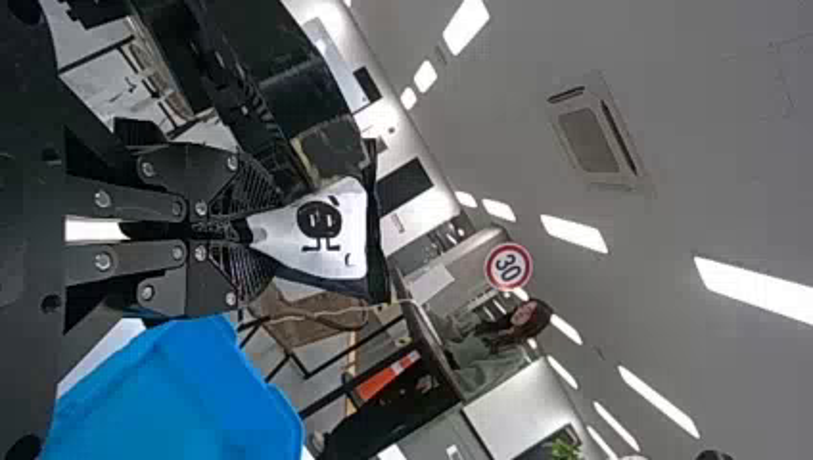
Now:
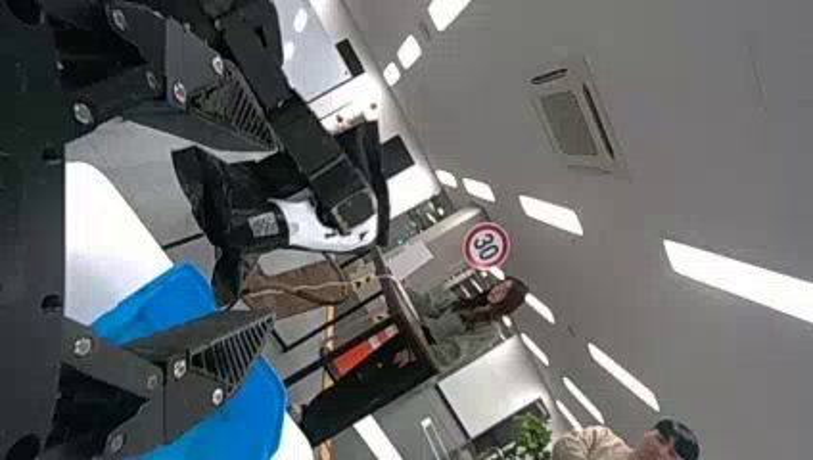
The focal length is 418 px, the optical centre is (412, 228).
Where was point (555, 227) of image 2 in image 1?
[578, 245]
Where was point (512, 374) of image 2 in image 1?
[540, 399]
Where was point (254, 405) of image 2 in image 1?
[270, 441]
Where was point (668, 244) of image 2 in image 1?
[699, 261]
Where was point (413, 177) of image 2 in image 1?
[432, 198]
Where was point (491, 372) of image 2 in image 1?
[518, 397]
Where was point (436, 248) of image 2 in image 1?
[457, 270]
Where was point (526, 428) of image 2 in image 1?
[556, 456]
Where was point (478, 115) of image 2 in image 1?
[495, 136]
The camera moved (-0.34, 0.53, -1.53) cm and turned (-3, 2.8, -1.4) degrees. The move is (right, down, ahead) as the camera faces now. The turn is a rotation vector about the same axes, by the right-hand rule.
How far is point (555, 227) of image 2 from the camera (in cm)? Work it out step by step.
Same point in image 1: (578, 245)
Lens distortion: small
Corrected for the turn = (578, 245) rotated by (3, -2.8, 1.4) degrees = (554, 227)
Parallax in x = 554 - 555 = -1 px, too small to triangulate
Depth ≈ 430.9 cm
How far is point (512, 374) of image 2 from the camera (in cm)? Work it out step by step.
Same point in image 1: (540, 399)
Lens distortion: small
Corrected for the turn = (540, 399) rotated by (3, -2.8, 1.4) degrees = (512, 375)
Parallax in y = 375 - 374 = 1 px, too small to triangulate
Depth ≈ 740.3 cm
